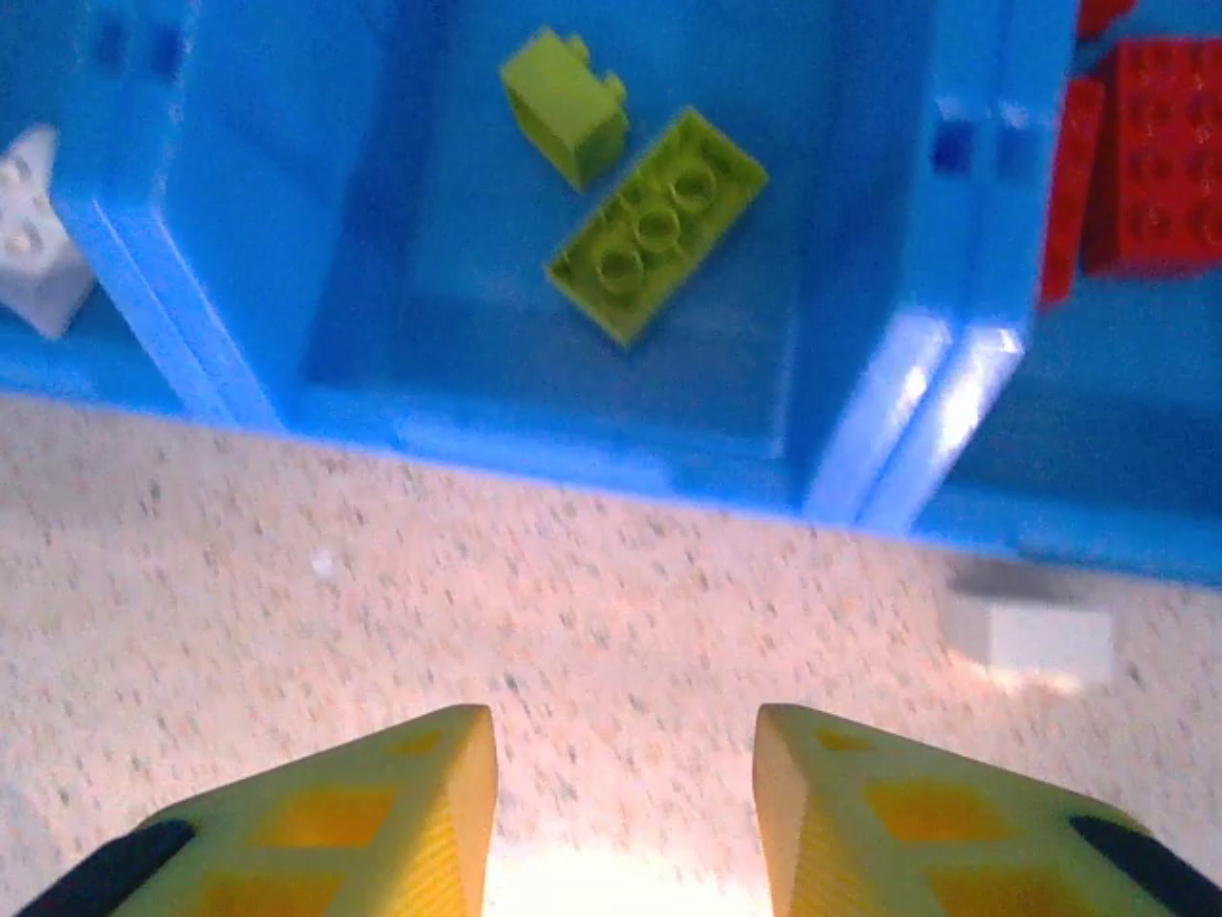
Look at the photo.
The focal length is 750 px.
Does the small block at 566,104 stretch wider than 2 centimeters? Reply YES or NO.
YES

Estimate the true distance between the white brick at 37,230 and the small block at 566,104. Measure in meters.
Approximately 0.171 meters.

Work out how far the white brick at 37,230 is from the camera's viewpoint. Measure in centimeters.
Maybe 23.2 centimeters.

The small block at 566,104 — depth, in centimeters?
Its depth is about 21.1 centimeters.

